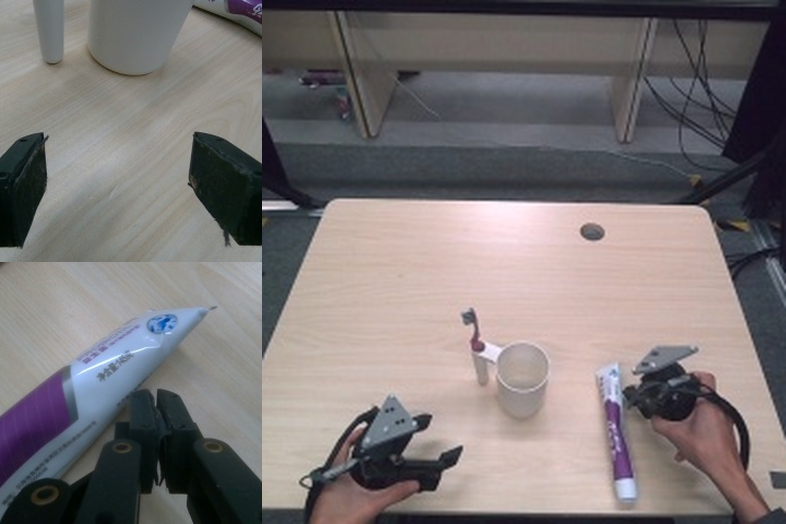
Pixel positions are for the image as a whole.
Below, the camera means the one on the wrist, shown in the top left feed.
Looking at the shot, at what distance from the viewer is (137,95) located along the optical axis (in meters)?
0.184

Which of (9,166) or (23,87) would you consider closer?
(9,166)

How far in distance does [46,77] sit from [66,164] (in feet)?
0.247

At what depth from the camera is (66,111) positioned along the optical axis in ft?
0.526

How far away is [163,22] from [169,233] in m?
0.130

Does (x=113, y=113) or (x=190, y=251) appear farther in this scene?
(x=113, y=113)

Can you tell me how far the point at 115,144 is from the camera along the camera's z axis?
155 millimetres

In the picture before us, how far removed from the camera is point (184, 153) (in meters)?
0.164

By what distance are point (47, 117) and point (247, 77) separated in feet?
0.593

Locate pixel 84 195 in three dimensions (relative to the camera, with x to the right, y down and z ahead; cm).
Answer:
(-2.6, 3.6, 13.1)

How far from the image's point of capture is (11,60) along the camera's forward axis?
17.6 cm

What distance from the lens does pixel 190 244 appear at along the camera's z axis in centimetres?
13.1

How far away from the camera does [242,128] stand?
0.190 meters

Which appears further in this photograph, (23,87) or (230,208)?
(23,87)

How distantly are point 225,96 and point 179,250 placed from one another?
13.1 cm

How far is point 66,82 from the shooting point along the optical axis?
17.6 cm

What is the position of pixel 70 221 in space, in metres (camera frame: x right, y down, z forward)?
(-0.032, 0.047, 0.122)

